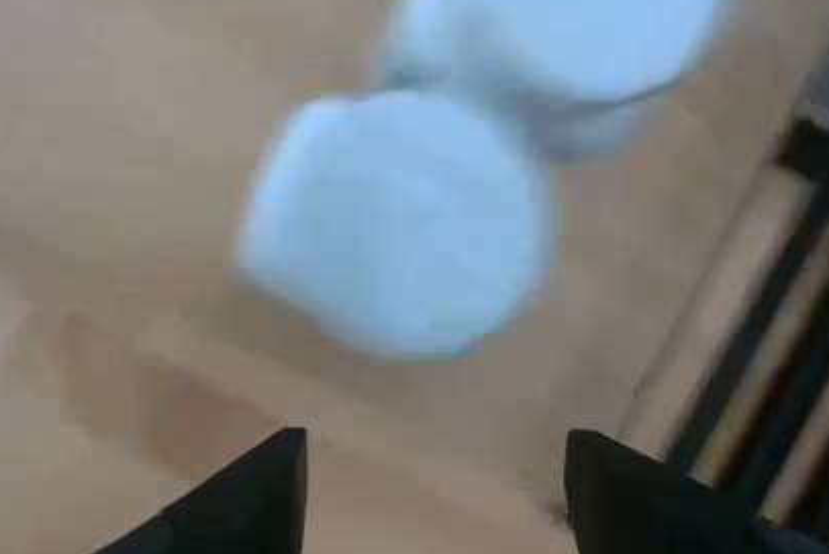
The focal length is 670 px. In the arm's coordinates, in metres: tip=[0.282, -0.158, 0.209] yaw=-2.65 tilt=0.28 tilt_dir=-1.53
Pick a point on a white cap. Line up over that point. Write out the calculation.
White cap: pixel (437, 240)
Spot straight below the gripper: (348, 334)
Offset right in the picture ≈ -0.005 m, after correcting for the viewing angle (in raw pixels, the point is right of the landing spot)
Offset up in the picture ≈ 0.035 m
Picture right, in the arm's axes = (cos(yaw), sin(yaw)) = (cos(-2.65), sin(-2.65)) = (-0.882, -0.472)
Picture up, in the arm's axes = (-sin(yaw), cos(yaw)) = (0.472, -0.882)
Move = offset right * picture right + offset up * picture up = -0.005 * (-0.882, -0.472) + 0.035 * (0.472, -0.882) = (0.021, -0.029) m
Target = tip + move = (0.282, -0.158) + (0.021, -0.029) = (0.303, -0.187) m
Distance to move = sqrt(0.021^2 + (-0.029)^2) = 0.036 m
Lined up to begin with (within 0.02 m)? 0.036 >= 0.02, so no
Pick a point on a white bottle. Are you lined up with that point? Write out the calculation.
White bottle: pixel (564, 45)
Spot straight below the gripper: (348, 334)
Offset right in the picture ≈ 0.015 m
Offset up in the picture ≈ 0.064 m
Picture right, in the arm's axes = (cos(yaw), sin(yaw)) = (cos(-2.65), sin(-2.65)) = (-0.882, -0.472)
Picture up, in the arm's axes = (-sin(yaw), cos(yaw)) = (0.472, -0.882)
Move = offset right * picture right + offset up * picture up = 0.015 * (-0.882, -0.472) + 0.064 * (0.472, -0.882) = (0.017, -0.064) m
Target = tip + move = (0.282, -0.158) + (0.017, -0.064) = (0.299, -0.222) m
Distance to move = sqrt(0.017^2 + (-0.064)^2) = 0.066 m
Lined up (within 0.02 m)? 0.066 >= 0.02, so no
